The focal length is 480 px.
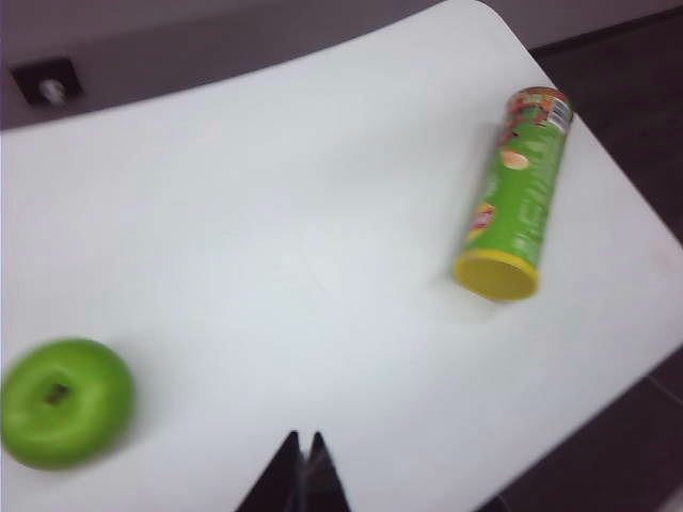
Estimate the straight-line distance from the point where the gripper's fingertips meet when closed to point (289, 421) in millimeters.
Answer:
291

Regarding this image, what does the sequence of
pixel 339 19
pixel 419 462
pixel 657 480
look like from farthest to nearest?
pixel 657 480, pixel 339 19, pixel 419 462

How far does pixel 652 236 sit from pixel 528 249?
22.5cm

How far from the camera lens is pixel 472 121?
0.526 m

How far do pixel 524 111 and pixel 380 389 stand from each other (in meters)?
0.294

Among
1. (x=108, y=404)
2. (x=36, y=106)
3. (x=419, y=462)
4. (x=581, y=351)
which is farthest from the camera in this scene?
(x=36, y=106)

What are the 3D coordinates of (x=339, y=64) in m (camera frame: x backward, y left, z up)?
(-0.513, 0.011, 0.204)

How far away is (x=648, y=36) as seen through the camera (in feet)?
5.666

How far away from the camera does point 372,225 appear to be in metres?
0.451

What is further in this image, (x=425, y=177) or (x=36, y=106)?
(x=36, y=106)

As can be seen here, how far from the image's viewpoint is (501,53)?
0.575 meters

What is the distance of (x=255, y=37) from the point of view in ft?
2.981

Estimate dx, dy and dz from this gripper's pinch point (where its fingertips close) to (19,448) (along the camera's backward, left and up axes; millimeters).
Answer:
(-185, 182, -73)

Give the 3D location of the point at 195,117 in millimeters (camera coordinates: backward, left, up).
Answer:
(-456, 145, 131)

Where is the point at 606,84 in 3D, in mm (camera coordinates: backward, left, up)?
(-1579, -830, 560)

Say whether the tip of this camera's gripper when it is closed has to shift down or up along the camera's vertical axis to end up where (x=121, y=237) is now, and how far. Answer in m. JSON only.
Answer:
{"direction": "up", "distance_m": 0.054}

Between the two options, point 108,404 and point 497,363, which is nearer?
point 108,404

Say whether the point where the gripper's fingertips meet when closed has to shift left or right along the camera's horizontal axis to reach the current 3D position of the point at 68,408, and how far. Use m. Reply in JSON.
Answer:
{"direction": "left", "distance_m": 0.158}

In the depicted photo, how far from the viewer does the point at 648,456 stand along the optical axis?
3.743 feet

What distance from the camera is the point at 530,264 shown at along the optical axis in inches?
14.92

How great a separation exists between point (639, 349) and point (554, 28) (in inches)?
51.55

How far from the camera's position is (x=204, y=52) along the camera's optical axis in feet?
2.892

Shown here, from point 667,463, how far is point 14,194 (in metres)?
1.375

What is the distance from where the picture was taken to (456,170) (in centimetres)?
49.5

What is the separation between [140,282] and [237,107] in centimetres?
19.2

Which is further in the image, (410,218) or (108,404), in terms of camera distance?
(410,218)

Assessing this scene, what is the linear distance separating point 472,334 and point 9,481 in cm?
36.0
